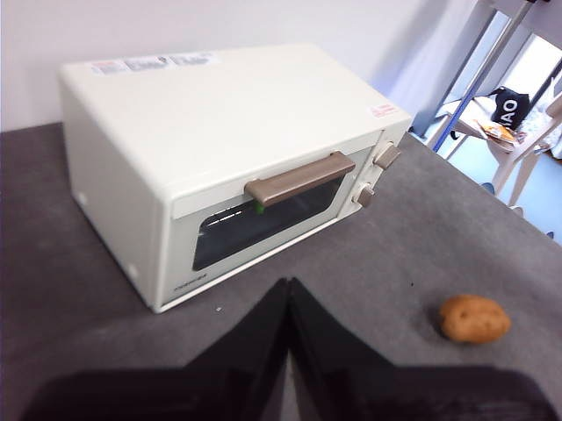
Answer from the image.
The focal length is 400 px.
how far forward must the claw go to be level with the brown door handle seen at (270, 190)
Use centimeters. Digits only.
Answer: 24.6
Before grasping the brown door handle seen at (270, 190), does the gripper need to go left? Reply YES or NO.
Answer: YES
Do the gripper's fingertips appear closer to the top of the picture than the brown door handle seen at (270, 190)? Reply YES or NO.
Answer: NO
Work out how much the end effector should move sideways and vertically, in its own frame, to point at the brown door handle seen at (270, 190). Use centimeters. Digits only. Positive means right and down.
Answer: (-1.8, 4.0)
